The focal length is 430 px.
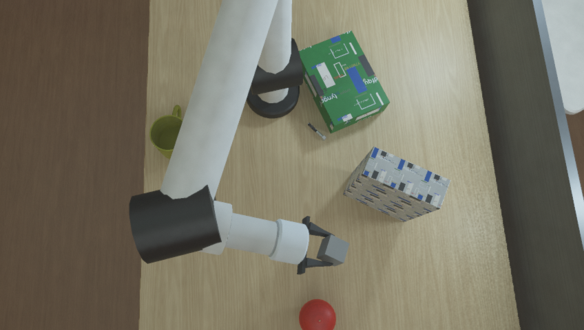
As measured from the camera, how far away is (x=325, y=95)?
102.2cm

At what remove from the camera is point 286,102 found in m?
1.041

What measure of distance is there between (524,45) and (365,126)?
396mm

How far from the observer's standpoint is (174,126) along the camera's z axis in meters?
1.044

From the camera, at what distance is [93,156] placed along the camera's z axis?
5.772ft

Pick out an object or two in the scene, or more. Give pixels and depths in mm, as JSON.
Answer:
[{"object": "block", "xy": [332, 250], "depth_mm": 689}, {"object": "box", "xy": [342, 82], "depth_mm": 1033}, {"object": "mug", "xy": [167, 132], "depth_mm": 1041}]

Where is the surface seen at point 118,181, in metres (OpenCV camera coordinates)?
(-0.701, 0.068, 1.739)

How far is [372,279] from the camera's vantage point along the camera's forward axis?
98.5 centimetres

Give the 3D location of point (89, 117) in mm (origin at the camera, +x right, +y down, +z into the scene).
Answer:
(-845, -200, 1798)

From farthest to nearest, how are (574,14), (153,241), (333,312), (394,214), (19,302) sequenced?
(19,302) > (574,14) > (394,214) > (333,312) > (153,241)

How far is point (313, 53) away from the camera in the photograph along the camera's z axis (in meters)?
1.047

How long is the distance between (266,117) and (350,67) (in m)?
0.237

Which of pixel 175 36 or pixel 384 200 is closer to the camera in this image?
pixel 384 200

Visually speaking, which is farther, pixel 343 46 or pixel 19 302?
pixel 19 302

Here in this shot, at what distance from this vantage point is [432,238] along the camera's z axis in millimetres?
1014

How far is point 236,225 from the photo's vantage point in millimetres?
639

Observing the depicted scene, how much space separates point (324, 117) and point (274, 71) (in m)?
0.220

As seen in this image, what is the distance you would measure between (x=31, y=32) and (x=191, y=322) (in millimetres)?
1599
